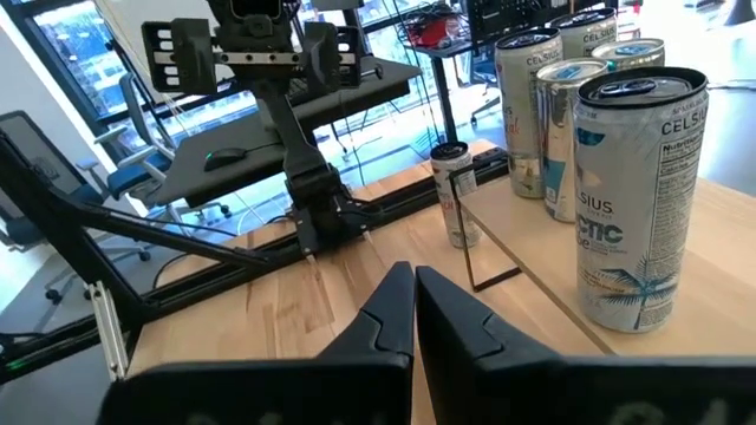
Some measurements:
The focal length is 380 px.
If the silver can near column 642, row 110 slides right in the image, does the sideways gap between it and the white can near column 450, row 154 get smaller?
a) yes b) no

b)

If this photo were mirrored left to right, would the silver can near column 642, row 110 end up on the right half?
a) yes b) no

b)

Under the rule 'ignore the silver can near column 642, row 110 unless it is the farther of it and the pale can near column 562, row 76 from the lens', is the silver can near column 642, row 110 ignored?
a) no b) yes

b)

